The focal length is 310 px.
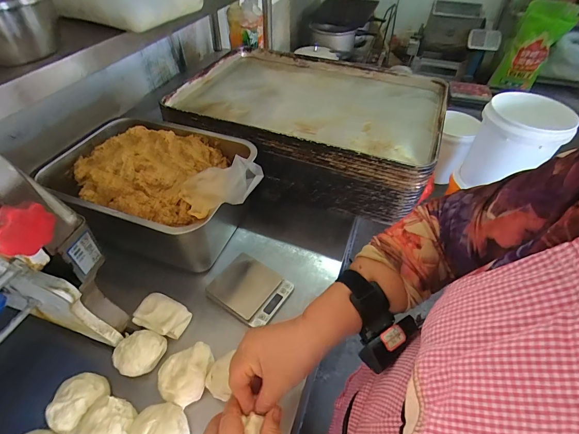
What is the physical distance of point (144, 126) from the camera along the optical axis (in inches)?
25.74

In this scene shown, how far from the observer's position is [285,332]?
0.324 metres

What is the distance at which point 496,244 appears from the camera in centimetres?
27.4

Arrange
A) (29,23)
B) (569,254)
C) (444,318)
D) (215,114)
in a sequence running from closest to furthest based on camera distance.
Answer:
1. (569,254)
2. (444,318)
3. (29,23)
4. (215,114)

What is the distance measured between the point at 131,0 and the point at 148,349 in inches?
24.79

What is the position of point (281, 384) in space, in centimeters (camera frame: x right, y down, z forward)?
(-0.8, 17.0, 31.8)

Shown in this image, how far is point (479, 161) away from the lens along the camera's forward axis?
4.330 feet

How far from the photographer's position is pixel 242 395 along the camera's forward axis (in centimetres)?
32.7

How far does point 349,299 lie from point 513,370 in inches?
6.67

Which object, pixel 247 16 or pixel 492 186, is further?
pixel 247 16

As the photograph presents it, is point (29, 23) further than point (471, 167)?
No

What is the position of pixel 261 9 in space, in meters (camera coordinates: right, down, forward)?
(-0.098, -0.740, 1.112)

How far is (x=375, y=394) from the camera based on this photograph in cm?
32.9

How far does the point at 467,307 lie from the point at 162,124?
0.654 m

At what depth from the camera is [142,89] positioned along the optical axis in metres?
1.083

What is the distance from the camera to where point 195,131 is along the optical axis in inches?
25.59

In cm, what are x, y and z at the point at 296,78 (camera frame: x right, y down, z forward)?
(1.9, -38.2, 86.3)

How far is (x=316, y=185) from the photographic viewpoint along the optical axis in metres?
0.669

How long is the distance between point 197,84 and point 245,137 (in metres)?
0.256

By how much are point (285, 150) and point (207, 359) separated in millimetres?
400

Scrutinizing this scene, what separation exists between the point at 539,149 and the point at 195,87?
1.268 m

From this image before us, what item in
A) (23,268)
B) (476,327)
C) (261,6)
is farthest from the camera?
(261,6)

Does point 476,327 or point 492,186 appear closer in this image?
point 476,327
